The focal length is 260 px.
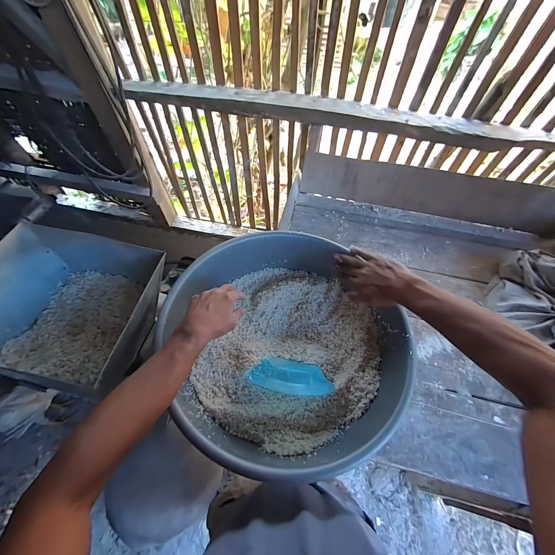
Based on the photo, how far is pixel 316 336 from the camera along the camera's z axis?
57.6cm

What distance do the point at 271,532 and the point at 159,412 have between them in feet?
0.622

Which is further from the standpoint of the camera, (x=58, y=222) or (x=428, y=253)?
(x=58, y=222)

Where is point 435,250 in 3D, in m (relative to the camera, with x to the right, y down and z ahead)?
(0.505, -0.086, 0.823)

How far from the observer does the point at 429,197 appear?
2.858 ft

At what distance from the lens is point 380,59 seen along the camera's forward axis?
2.264 feet

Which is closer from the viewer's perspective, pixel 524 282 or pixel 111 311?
pixel 111 311

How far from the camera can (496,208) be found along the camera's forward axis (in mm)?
814

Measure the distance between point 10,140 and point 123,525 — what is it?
1.578 metres

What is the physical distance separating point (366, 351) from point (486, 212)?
27.23 inches

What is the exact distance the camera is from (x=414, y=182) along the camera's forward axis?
33.77 inches

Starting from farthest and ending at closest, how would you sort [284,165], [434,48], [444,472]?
1. [284,165]
2. [434,48]
3. [444,472]

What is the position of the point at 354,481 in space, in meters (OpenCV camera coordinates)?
(0.336, 0.894, 1.127)

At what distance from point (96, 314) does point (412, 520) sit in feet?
4.539

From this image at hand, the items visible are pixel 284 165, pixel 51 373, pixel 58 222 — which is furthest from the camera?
pixel 58 222

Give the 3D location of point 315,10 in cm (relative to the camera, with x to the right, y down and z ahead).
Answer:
(9.4, -66.4, 63.8)

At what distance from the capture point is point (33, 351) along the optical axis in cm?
43.8

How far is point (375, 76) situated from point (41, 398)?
5.433ft

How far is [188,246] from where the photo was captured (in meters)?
1.339

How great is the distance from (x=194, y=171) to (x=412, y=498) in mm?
1674

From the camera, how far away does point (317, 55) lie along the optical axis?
714 millimetres

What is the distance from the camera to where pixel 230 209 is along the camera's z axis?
1.259 metres

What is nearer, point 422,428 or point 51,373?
point 51,373
